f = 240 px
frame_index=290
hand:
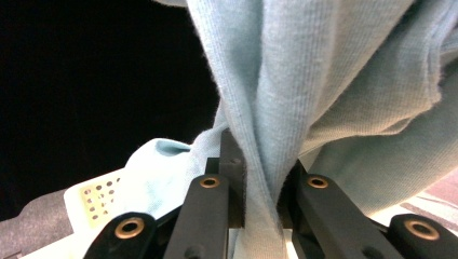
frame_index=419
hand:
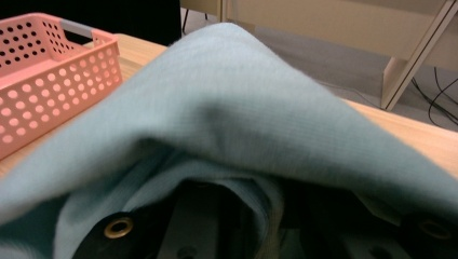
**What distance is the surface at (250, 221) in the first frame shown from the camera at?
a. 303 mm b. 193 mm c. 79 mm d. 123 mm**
c

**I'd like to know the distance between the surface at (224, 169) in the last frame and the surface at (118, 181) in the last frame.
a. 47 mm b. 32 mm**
b

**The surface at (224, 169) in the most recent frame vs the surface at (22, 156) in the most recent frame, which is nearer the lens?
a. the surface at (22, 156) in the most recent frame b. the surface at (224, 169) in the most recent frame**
b

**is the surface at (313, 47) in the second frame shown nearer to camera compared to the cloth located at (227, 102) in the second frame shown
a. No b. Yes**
a

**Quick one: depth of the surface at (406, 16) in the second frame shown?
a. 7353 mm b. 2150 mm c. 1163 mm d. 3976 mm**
c

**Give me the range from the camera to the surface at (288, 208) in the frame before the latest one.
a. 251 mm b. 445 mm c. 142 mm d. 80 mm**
d

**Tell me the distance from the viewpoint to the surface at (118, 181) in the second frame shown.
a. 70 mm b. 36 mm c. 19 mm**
a

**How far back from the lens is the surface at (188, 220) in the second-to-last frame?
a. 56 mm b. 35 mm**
a

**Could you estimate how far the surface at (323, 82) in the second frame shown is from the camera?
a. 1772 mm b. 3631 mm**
a

